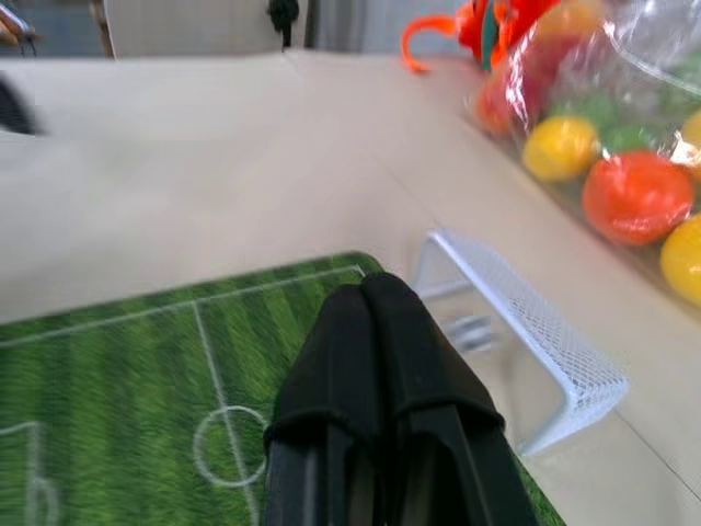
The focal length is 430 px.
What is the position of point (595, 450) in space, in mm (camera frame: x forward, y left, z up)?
(206, -121, -91)

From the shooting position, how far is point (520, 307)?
20.8 cm

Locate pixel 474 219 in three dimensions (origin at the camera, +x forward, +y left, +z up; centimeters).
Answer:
(34.9, -10.5, 3.4)

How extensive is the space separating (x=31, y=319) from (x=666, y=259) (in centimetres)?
41.7

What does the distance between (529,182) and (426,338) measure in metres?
0.379

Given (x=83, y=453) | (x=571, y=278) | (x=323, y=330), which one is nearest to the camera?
(x=323, y=330)

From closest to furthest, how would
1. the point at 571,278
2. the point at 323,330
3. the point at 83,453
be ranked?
the point at 323,330 < the point at 83,453 < the point at 571,278

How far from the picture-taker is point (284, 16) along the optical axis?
0.879m

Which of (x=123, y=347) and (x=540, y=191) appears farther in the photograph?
(x=540, y=191)

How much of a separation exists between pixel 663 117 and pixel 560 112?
90 mm

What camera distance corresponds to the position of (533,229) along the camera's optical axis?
1.140 ft

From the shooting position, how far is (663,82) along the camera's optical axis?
0.332 metres

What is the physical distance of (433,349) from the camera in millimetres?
66

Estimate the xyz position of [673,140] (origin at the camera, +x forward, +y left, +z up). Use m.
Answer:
(0.324, -0.249, 0.092)

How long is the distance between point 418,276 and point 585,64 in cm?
27.1

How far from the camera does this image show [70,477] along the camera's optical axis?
0.557ft

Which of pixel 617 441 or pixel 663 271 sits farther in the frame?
pixel 663 271

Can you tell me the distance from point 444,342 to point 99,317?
0.216 meters

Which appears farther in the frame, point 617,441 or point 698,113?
point 698,113

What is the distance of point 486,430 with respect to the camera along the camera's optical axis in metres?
0.061

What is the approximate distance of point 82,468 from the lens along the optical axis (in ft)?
0.567

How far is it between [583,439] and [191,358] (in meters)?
0.198

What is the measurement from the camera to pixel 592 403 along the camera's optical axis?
0.622 ft
